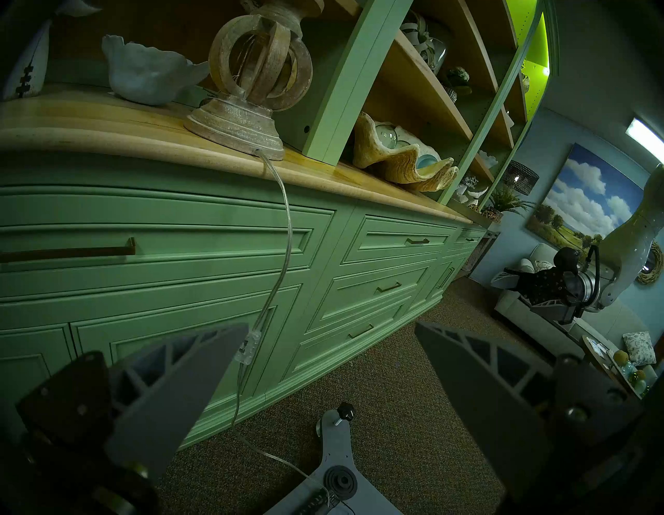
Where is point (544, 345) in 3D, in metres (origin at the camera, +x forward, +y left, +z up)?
(2.118, -2.058, -0.838)

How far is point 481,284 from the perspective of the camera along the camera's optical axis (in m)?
3.14

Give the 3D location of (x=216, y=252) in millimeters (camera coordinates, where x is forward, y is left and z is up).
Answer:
(361, 169, 9)

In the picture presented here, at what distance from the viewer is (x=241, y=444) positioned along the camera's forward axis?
0.69m

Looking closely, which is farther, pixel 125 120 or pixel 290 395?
pixel 290 395

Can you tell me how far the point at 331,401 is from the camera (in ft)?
3.14

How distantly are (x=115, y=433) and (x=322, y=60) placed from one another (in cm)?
61.9

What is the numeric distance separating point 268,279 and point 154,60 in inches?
15.60

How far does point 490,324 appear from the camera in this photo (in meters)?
2.21

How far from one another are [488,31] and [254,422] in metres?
1.86

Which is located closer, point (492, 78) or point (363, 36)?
point (363, 36)

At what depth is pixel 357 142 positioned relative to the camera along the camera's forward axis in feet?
2.50

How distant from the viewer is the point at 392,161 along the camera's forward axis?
80.7 centimetres

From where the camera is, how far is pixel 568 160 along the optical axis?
2370 mm

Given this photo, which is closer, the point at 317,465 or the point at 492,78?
the point at 317,465

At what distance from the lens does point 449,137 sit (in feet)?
3.75

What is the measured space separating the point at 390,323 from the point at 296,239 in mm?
1143

